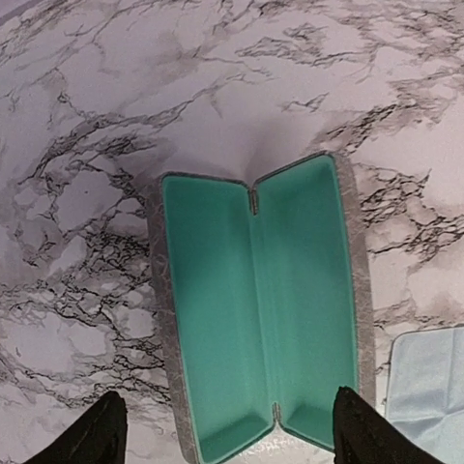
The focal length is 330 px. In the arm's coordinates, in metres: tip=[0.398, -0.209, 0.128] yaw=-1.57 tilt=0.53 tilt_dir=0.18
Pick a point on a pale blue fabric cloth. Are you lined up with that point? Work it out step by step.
Pale blue fabric cloth: at (461, 416)
Going straight down, the gripper lands at: (246, 341)
Offset right in the image ~ 0.164 m
Offset up in the image ~ -0.077 m
Image right, in the arm's axes = (cos(yaw), sin(yaw)) = (cos(-1.57), sin(-1.57)) = (0.001, -1.000)
Image up, in the arm's axes = (-sin(yaw), cos(yaw)) = (1.000, 0.001)
Move = offset right * image right + offset up * image up = 0.164 * (0.001, -1.000) + (-0.077) * (1.000, 0.001) = (-0.077, -0.164) m
New position = tip + move = (0.398, -0.209) + (-0.077, -0.164) = (0.321, -0.373) m
Length of the move = sqrt((-0.077)**2 + (-0.164)**2) = 0.181 m
Lined up (within 0.02 m)? 0.181 >= 0.02, so no
